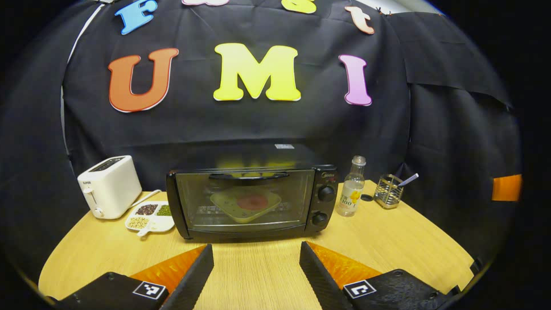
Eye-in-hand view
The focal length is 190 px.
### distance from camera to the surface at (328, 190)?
330 millimetres

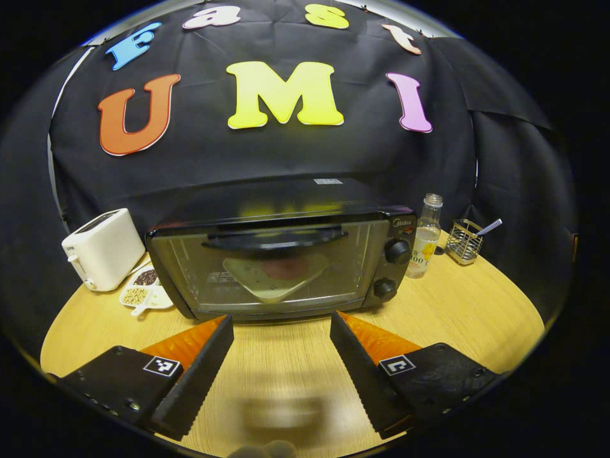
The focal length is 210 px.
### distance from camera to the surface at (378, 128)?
540 millimetres

